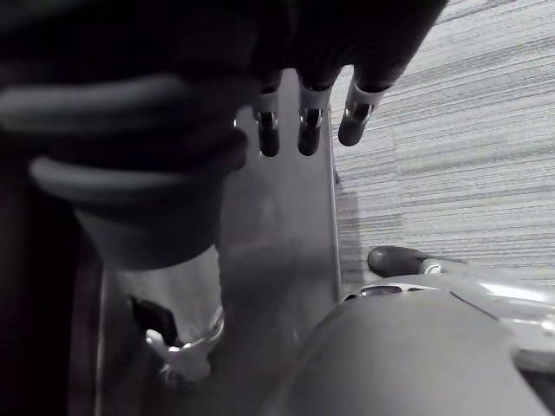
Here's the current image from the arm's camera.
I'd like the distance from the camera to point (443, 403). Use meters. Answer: 0.094 meters
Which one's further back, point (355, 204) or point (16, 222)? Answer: point (355, 204)
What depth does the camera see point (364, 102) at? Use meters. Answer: 0.125 meters
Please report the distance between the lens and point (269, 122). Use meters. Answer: 0.140 meters
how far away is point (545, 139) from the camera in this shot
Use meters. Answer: 0.486 meters
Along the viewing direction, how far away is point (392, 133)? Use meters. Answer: 0.604 meters
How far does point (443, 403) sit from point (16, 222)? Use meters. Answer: 0.151 meters
